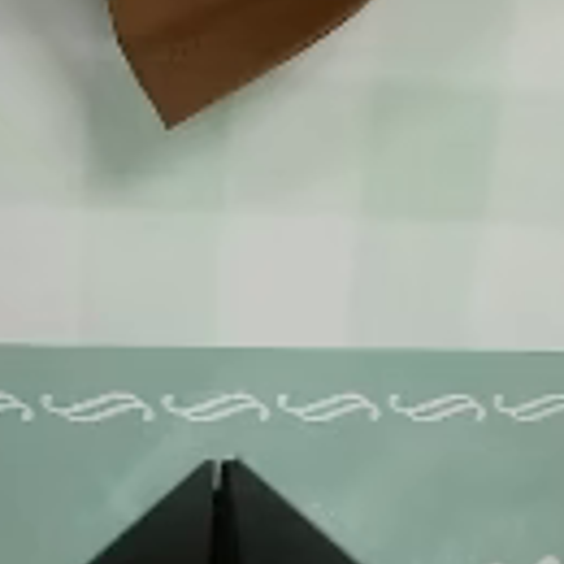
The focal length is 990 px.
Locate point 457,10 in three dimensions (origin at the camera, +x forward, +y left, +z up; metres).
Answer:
(0.301, -0.052, 0.080)

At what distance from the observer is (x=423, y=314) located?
32.4 cm

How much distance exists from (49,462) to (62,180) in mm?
87

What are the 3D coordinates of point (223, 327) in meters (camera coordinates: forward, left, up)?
(0.305, 0.018, -0.014)

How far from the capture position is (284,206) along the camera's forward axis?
30.1cm

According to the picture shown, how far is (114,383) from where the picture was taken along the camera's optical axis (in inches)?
11.72

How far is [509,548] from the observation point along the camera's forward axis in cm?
35.6

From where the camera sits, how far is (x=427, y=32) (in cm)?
30.0

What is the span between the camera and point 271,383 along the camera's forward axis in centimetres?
31.5

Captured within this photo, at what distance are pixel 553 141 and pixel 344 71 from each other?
0.07 m

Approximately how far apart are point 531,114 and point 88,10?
0.14m

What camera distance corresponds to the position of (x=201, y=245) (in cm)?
29.8

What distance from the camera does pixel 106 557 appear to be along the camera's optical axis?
145 mm

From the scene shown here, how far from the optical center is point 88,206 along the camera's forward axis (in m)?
0.28

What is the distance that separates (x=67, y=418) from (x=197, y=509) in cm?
14.1

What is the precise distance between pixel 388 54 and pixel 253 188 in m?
0.06

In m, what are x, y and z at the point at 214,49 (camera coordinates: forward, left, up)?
(0.273, 0.019, 0.064)
